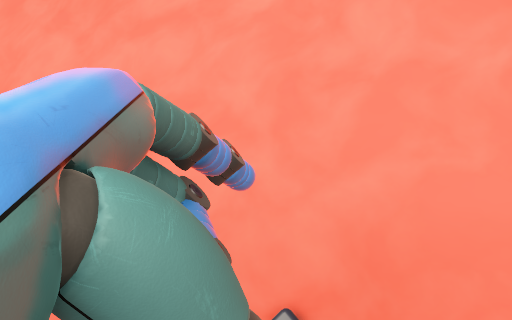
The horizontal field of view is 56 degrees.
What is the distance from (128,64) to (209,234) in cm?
35.8

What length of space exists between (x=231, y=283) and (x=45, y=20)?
50.3 cm

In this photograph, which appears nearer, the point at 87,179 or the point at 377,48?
the point at 87,179

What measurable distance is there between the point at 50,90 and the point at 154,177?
64 millimetres

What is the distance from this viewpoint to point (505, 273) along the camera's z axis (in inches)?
9.33

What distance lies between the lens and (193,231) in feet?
0.30

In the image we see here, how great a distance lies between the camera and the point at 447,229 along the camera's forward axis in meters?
0.26

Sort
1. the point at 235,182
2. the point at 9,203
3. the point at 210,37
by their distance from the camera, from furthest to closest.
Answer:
the point at 210,37 → the point at 235,182 → the point at 9,203

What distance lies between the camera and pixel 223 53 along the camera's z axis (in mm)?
385

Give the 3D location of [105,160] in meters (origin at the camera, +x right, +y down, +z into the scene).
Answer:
(-0.031, 0.000, 0.100)

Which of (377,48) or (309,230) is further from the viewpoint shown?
(377,48)

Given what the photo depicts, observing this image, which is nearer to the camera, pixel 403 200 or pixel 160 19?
pixel 403 200

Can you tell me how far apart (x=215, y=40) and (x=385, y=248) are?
22.2 cm

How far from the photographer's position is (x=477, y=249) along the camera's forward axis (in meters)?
0.25

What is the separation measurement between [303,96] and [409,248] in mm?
128

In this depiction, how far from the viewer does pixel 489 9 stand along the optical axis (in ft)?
1.01

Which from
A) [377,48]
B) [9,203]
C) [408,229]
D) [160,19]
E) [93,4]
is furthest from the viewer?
[93,4]

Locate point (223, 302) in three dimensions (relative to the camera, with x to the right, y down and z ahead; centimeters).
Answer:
(-0.6, 2.8, 9.3)

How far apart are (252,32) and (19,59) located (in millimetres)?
270

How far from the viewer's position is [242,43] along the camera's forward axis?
382 millimetres

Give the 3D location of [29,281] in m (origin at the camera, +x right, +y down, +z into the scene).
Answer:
(-0.032, 0.017, 0.067)

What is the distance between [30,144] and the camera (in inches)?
3.11

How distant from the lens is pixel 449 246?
0.25 metres
